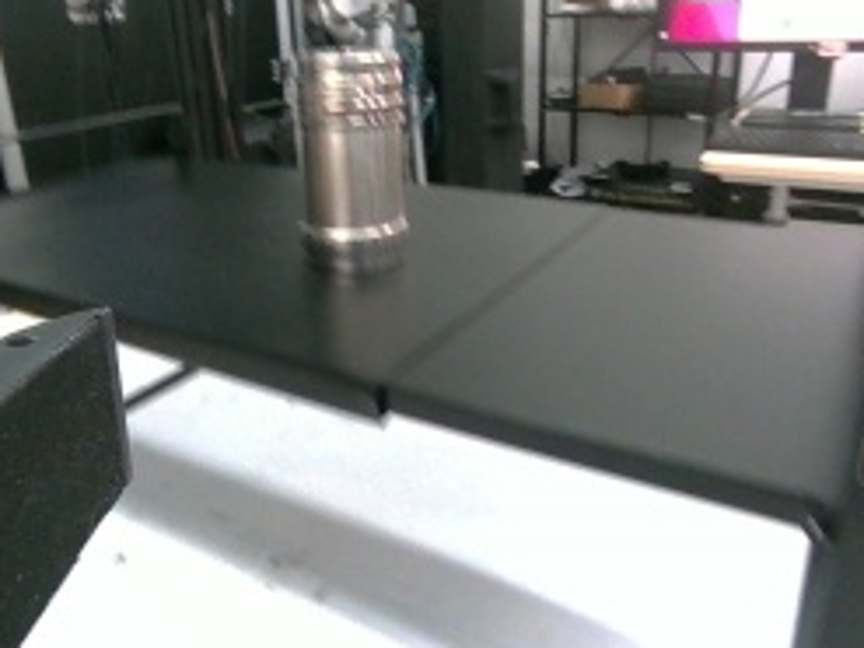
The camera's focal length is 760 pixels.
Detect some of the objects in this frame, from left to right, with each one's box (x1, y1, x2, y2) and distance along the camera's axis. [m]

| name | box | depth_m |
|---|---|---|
| metallic cylindrical canister | [301, 49, 409, 277] | 0.267 |
| cardboard box | [577, 77, 644, 112] | 2.930 |

